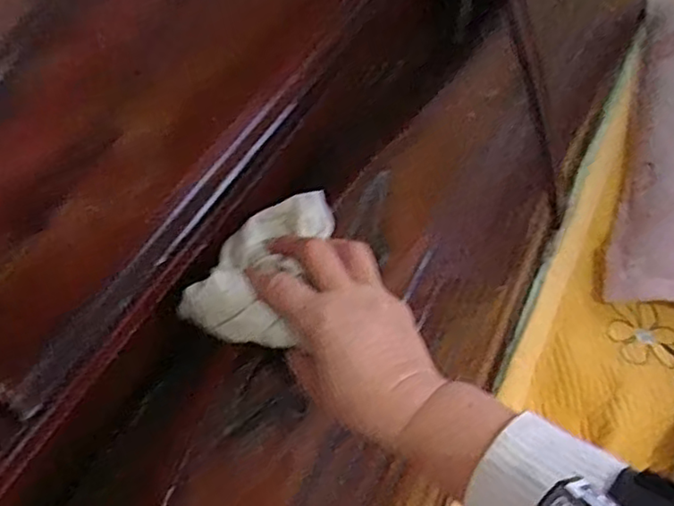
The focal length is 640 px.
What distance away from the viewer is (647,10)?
1189 mm

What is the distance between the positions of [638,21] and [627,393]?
78.4 cm

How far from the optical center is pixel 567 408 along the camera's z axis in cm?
77.9

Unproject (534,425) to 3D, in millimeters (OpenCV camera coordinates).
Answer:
(101, 89, 330)

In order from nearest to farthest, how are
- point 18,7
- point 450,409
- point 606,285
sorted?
point 18,7 → point 450,409 → point 606,285

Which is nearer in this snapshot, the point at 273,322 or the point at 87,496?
the point at 273,322

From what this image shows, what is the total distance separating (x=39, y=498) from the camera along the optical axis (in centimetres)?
43.5

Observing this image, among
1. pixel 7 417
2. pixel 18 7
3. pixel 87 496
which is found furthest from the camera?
pixel 87 496

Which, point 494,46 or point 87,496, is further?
point 494,46

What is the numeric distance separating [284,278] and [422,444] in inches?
4.97

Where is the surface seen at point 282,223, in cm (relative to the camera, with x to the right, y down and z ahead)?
(-3.7, -2.0, 44.2)

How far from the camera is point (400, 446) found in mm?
347

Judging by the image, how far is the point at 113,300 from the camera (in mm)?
382

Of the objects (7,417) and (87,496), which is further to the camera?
(87,496)

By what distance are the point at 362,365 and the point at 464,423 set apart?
64 millimetres

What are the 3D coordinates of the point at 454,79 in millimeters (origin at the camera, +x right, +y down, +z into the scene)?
(144, -214, 791)

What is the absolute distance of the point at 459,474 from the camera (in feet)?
1.095

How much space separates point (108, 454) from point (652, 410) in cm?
62.7

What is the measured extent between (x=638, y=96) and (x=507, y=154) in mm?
408

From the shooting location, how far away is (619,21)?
48.39 inches

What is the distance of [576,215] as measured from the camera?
36.45 inches

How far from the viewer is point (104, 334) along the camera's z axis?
1.245 feet

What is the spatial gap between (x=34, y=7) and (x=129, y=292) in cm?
19.7
